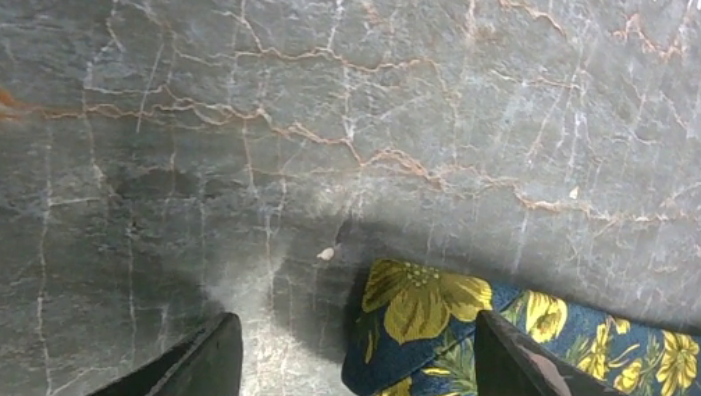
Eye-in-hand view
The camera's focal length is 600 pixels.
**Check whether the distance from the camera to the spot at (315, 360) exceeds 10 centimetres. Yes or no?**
Yes.

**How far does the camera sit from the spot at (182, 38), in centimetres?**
12.7 centimetres.

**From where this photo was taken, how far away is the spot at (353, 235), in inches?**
6.5 inches.

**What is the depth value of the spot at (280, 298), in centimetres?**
15.8 centimetres.

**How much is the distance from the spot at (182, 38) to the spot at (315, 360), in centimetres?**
9.3 centimetres.

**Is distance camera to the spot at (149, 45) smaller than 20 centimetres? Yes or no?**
Yes.

